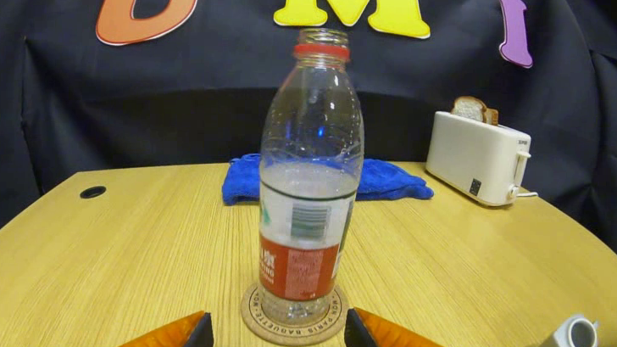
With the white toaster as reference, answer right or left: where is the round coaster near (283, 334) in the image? left
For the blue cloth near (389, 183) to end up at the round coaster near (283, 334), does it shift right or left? left
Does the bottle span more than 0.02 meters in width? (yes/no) yes
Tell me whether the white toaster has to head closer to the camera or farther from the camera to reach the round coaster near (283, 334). closer
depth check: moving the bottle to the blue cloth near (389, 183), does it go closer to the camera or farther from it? farther
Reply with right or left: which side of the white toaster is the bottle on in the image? left
